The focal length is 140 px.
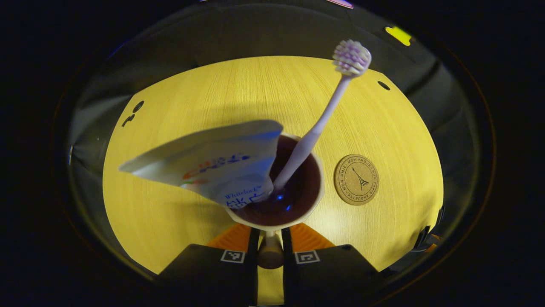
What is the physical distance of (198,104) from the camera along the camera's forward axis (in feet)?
0.794

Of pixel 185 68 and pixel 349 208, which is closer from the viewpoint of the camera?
pixel 349 208

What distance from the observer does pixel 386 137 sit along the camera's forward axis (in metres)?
0.220

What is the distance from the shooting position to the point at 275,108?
0.779 ft

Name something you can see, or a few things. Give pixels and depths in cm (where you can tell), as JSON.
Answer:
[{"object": "pale toothbrush", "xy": [324, 115]}, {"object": "wooden desktop", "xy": [256, 94], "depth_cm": 25.1}, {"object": "cream cup", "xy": [317, 198], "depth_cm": 8.9}, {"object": "white toothpaste tube", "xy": [213, 164], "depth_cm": 4.7}, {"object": "round cork coaster", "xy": [356, 180], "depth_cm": 18.8}]

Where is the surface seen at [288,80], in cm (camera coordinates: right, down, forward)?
(4.1, -20.0, 26.9)

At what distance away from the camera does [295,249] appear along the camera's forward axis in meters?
0.070

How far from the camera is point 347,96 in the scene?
0.256 meters

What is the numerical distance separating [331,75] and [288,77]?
132mm

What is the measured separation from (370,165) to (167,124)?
0.412 meters

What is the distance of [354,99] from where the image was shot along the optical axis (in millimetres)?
254

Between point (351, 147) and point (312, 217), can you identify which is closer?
point (312, 217)

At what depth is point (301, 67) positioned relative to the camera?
29.5 centimetres

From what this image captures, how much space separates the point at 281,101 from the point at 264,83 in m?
0.075

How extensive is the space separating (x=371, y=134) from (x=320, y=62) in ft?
1.004

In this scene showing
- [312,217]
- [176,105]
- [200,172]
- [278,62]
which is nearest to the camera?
[200,172]

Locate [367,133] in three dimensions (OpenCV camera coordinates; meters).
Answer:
(0.194, -0.054, 0.221)

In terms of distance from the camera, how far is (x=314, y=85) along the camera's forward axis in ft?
0.868
